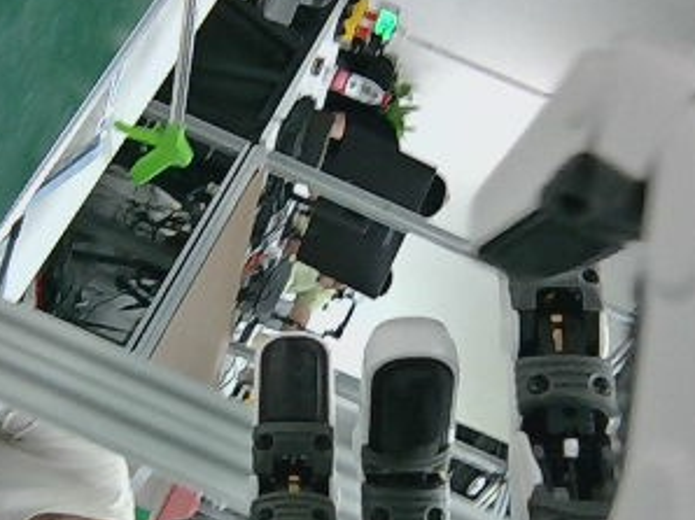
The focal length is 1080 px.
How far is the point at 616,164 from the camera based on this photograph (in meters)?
0.133

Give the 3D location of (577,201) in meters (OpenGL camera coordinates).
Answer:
(0.030, 0.007, -0.141)

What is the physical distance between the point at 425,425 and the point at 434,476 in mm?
16

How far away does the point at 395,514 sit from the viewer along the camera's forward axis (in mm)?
232

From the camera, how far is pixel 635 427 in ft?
0.383

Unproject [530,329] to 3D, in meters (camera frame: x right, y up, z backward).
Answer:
(0.037, -0.014, -0.222)

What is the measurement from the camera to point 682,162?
0.393 feet

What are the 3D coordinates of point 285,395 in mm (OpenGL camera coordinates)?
(-16, -34, -273)

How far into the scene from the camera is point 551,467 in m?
0.201

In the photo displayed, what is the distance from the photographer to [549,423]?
201 mm

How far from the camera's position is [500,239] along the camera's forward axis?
0.160 metres

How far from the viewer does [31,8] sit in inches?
18.33

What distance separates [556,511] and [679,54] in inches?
3.80

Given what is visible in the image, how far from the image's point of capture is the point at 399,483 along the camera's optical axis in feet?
0.768
